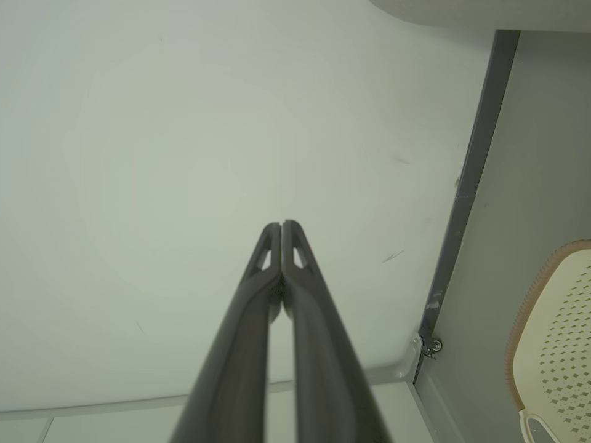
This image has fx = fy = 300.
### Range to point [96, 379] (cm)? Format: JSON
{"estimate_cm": 83.5}

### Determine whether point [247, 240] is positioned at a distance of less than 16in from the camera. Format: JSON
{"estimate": false}

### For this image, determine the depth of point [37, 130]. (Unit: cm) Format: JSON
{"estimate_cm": 45.1}

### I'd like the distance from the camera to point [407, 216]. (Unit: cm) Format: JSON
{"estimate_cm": 69.8}

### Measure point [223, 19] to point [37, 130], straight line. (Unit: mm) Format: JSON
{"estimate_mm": 348}

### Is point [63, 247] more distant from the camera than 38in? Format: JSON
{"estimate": false}

